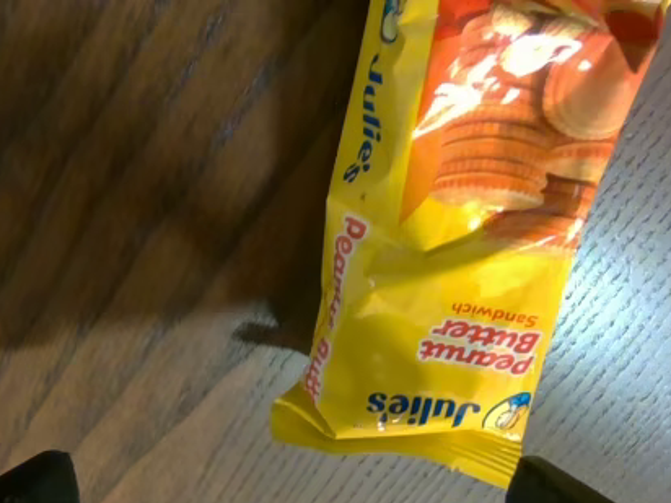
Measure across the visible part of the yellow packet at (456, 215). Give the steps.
Physical span ≈ 4.5 cm
Edge pixels: (330, 185), (575, 245)
Span in the image = sqrt((575 - 330)^2 + (245 - 185)^2) = 252 px
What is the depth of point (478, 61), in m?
0.083
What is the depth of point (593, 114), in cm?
8.5
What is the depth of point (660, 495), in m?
0.164
